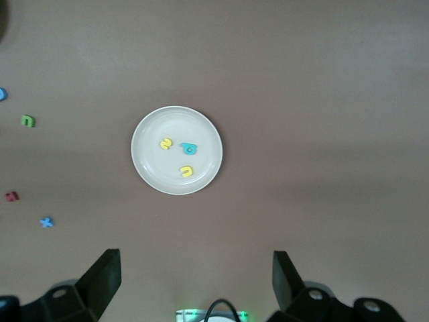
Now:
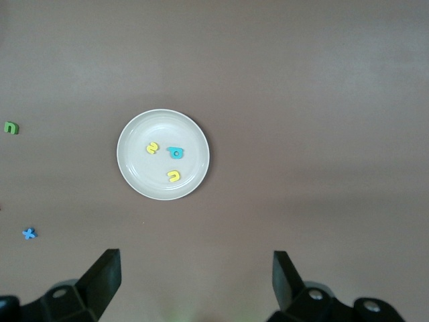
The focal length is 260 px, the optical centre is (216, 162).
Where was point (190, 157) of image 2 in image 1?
[202, 154]
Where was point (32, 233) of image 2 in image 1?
[49, 222]
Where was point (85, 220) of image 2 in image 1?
[100, 211]
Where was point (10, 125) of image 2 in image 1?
[27, 118]
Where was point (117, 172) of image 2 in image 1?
[131, 166]
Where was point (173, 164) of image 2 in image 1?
[186, 159]
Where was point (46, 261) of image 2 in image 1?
[63, 249]
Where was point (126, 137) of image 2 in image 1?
[140, 132]
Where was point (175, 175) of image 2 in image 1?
[188, 170]
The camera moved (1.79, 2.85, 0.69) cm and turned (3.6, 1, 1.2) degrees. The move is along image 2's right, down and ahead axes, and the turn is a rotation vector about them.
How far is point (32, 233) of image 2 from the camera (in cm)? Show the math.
Same point in image 1: (49, 222)
Lens distortion: small
Corrected for the turn = (49, 222) rotated by (-3.6, -1, -1.2) degrees = (41, 244)
Disparity in y = 244 - 233 = 11 px
Pixels from centre = 244 - 162 = 82 px
Depth = (focal length * move down - pixels from centre * move ahead) / disparity = (260 * 2.85 - 82 * 0.69) / 11 = (741 - 56.58) / 11 = 684.42 / 11 = 62.2 cm
